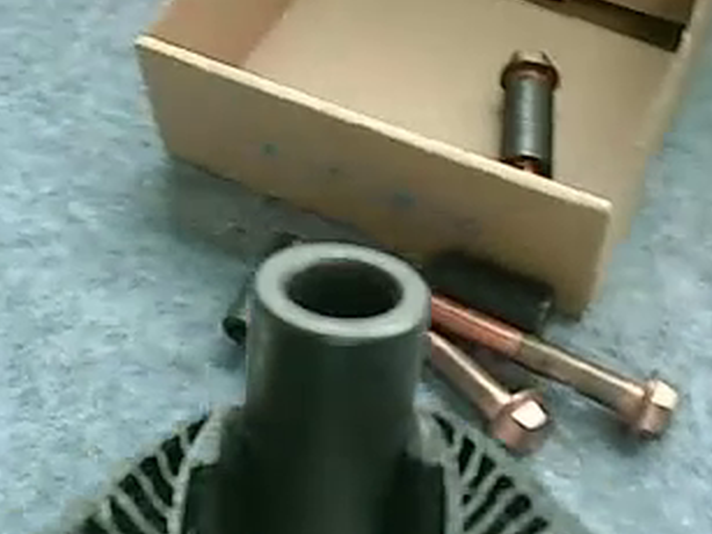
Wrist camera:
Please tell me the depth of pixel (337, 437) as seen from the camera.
The depth is 4.3 inches.

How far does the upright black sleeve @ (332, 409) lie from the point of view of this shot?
Roughly 4.2 inches from the viewpoint.

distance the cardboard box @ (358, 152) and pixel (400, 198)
Just about 0.8 inches.

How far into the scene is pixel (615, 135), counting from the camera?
Close to 13.9 inches.

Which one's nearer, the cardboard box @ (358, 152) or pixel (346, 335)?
Pixel (346, 335) is in front.

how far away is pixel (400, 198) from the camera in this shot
It's about 12.2 inches away.

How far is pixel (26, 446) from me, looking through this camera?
Estimated at 11.6 inches.

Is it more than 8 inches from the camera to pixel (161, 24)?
yes

